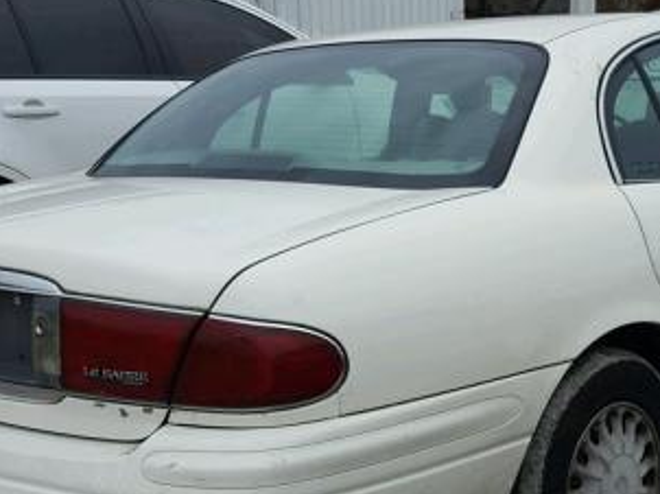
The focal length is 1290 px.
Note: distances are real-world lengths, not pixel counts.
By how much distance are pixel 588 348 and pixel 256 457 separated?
0.95 metres

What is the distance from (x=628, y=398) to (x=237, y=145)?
1251 millimetres

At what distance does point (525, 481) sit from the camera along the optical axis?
2.83 metres

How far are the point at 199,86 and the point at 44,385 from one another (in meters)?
1.64

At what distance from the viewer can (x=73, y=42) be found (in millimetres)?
6008

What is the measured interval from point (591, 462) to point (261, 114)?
135 cm

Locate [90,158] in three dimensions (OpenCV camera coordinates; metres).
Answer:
(-1.05, -0.39, 5.88)

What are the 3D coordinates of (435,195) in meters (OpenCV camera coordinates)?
(0.24, -0.11, 2.87)

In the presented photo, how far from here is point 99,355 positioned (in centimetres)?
252

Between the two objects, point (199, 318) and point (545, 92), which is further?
point (545, 92)

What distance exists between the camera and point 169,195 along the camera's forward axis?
122 inches

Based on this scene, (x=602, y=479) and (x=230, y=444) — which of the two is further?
(x=602, y=479)

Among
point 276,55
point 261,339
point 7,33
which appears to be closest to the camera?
point 261,339

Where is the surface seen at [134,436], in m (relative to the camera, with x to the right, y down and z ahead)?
(-0.37, 0.36, 2.50)

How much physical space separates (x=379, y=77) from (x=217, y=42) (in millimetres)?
3089

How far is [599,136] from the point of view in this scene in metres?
3.17

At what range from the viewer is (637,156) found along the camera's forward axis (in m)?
3.26

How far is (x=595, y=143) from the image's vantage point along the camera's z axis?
124 inches

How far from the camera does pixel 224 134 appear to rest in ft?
11.9

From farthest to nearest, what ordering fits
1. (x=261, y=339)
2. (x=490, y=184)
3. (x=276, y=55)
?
(x=276, y=55)
(x=490, y=184)
(x=261, y=339)

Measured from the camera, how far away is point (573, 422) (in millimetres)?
2883

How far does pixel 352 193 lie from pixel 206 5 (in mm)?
3771

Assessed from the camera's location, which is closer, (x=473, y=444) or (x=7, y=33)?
(x=473, y=444)
